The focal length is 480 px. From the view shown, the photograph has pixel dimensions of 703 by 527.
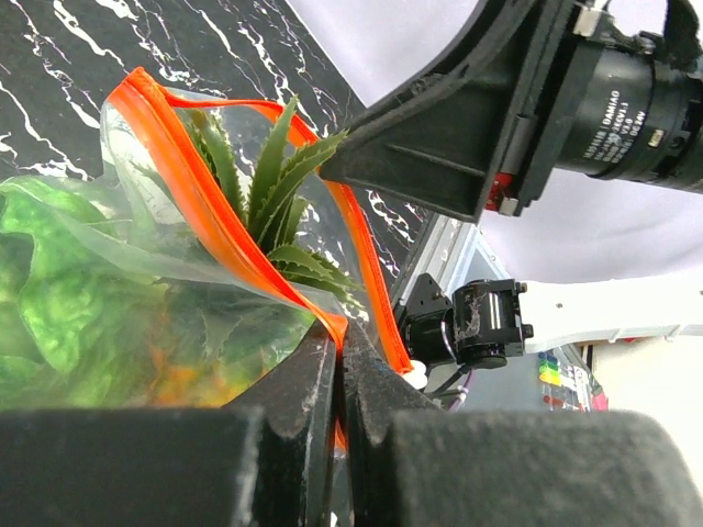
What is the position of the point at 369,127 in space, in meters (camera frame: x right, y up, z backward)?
(0.008, 0.061, -0.214)

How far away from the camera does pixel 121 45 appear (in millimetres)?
420

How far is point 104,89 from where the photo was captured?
0.397 m

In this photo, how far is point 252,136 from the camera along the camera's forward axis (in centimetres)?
49.8

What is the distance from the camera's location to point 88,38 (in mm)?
399

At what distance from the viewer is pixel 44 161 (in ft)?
1.131

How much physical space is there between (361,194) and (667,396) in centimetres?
252.3

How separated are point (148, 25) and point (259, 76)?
0.411 feet

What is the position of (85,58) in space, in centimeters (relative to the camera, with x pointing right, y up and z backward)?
(-22.3, 17.1, -39.2)

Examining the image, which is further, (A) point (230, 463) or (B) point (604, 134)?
(B) point (604, 134)

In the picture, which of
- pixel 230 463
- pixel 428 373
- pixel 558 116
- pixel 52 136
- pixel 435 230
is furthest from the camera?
pixel 435 230

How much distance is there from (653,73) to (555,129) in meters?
0.045

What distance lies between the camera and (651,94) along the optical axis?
19.3cm

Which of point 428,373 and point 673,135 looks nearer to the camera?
point 673,135

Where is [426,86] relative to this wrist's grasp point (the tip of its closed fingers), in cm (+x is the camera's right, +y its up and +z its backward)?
(3.8, 10.1, -6.7)

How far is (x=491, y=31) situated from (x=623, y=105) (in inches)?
2.52

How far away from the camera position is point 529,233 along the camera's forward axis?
29.90 inches

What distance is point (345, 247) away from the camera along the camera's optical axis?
0.552 metres

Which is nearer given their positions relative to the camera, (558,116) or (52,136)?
(558,116)

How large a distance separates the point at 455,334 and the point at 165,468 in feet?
1.640

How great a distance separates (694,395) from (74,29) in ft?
9.379

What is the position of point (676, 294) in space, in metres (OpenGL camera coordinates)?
(0.299, -0.029, -0.436)

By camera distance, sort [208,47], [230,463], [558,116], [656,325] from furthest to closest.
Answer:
[208,47]
[656,325]
[558,116]
[230,463]

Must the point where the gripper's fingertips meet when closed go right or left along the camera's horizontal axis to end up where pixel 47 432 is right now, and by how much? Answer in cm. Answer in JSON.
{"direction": "left", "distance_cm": 1.7}

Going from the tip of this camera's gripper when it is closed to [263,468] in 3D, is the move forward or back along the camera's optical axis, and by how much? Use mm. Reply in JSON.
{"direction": "back", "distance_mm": 111}

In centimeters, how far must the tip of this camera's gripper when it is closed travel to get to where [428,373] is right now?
42.0

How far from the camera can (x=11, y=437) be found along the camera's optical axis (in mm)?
32
